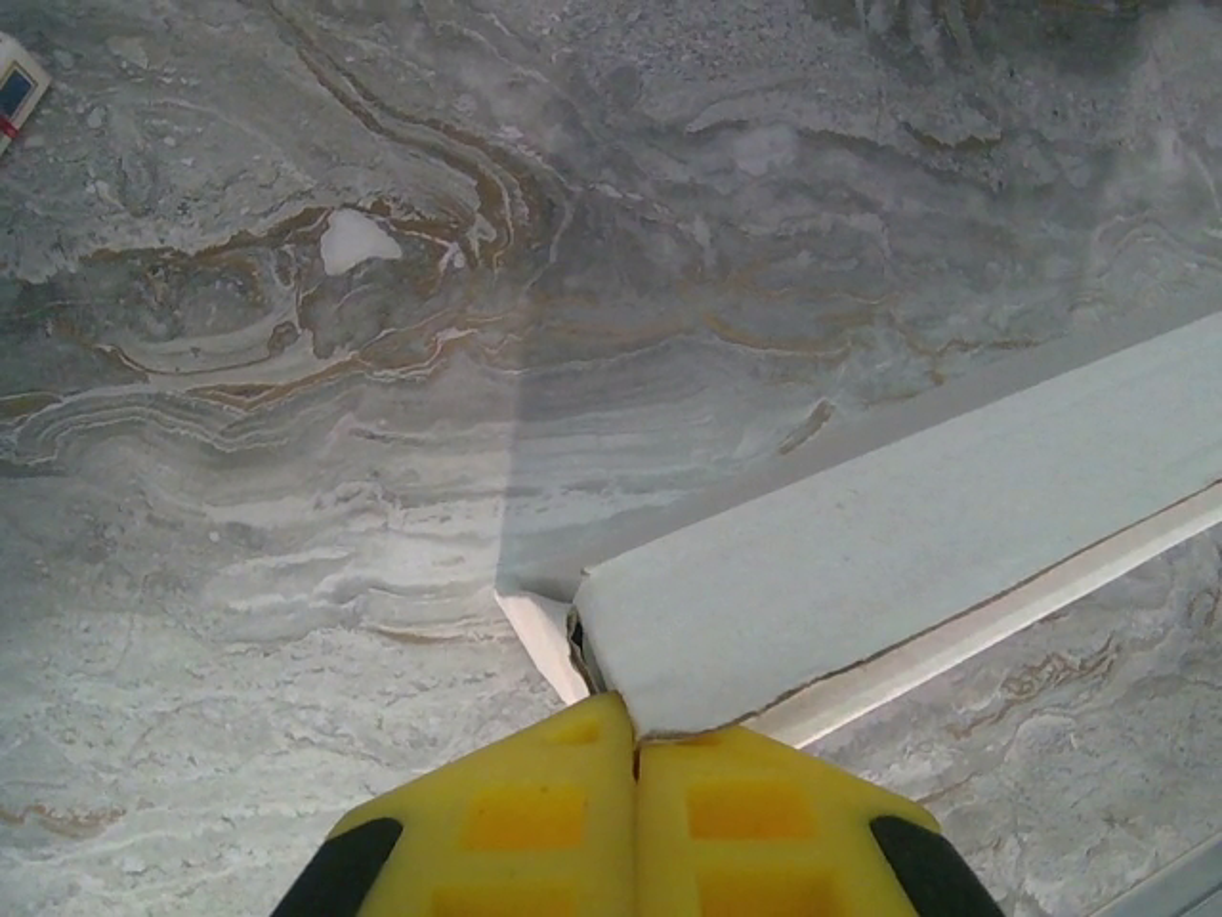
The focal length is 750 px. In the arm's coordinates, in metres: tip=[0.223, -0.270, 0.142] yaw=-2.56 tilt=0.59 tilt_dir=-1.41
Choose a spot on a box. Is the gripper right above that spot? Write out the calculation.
Box: pixel (898, 537)
Where the gripper would land: (516, 621)
Gap right in the image ≈ 0.036 m
Gap up in the image ≈ 0.024 m
Image right, in the arm's axes = (cos(yaw), sin(yaw)) = (cos(-2.56), sin(-2.56)) = (-0.836, -0.549)
Image up, in the arm's axes = (-sin(yaw), cos(yaw)) = (0.549, -0.836)
Move = gap right × image right + gap up × image up = 0.036 × (-0.836, -0.549) + 0.024 × (0.549, -0.836) = (-0.017, -0.040) m
Target = tip + move = (0.223, -0.270) + (-0.017, -0.040) = (0.206, -0.310) m
Distance to move = √((-0.017)² + (-0.040)²) = 0.043 m
Lined up (within 0.02 m)? 0.043 ≥ 0.02, so no
